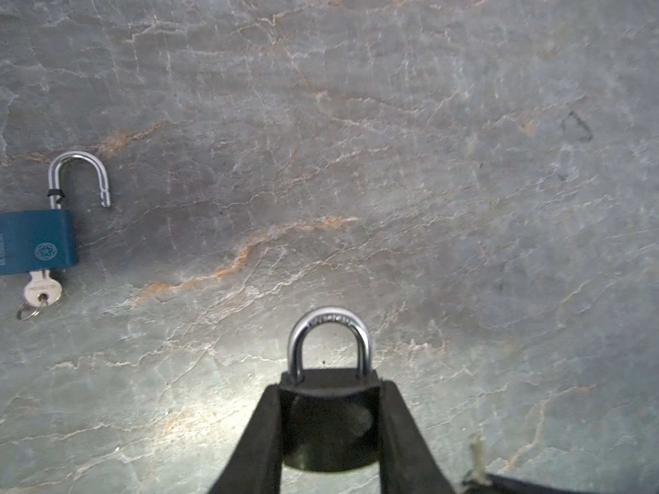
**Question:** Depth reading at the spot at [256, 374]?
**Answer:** 0.209 m

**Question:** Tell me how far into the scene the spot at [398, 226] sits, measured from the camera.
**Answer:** 0.250 m

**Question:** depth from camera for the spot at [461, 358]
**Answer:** 0.260 m

